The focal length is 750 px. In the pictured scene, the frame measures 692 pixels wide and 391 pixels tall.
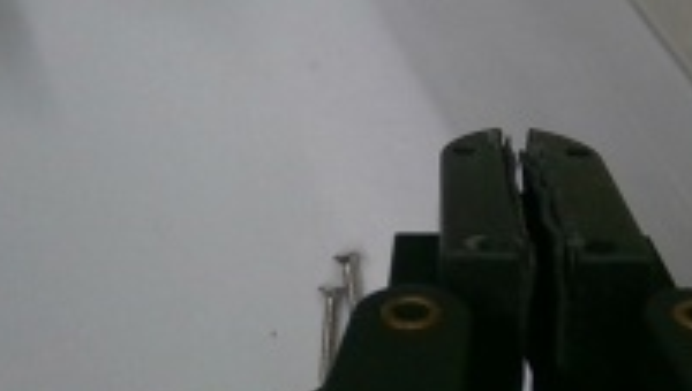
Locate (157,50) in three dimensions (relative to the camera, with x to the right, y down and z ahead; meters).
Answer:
(-0.054, -0.043, 0.224)

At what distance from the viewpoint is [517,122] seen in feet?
0.646

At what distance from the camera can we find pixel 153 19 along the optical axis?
8.94 inches

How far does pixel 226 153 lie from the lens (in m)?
0.210

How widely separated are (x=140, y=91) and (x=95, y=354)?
0.072 m

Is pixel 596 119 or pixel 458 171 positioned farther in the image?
pixel 596 119

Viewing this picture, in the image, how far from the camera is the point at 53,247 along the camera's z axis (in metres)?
0.212

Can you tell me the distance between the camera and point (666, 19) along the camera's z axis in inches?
7.41

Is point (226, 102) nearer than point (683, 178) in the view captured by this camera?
No

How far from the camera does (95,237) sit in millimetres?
210

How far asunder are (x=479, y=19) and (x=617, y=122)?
4.9 cm

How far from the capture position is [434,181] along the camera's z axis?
0.645 ft

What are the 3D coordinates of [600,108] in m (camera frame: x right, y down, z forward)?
(0.068, -0.023, 0.193)

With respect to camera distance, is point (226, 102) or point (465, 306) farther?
point (226, 102)

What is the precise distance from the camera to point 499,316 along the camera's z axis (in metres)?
0.076

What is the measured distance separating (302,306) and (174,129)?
0.062 meters

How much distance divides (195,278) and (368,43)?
7.9 cm

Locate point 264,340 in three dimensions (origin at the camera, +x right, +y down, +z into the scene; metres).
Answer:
(-0.019, 0.036, 0.194)

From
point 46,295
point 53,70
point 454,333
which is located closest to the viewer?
point 454,333

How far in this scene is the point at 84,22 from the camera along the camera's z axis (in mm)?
231

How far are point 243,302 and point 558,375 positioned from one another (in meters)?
0.130

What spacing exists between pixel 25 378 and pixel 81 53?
0.091 metres

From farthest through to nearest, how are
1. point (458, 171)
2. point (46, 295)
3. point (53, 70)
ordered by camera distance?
point (53, 70) → point (46, 295) → point (458, 171)
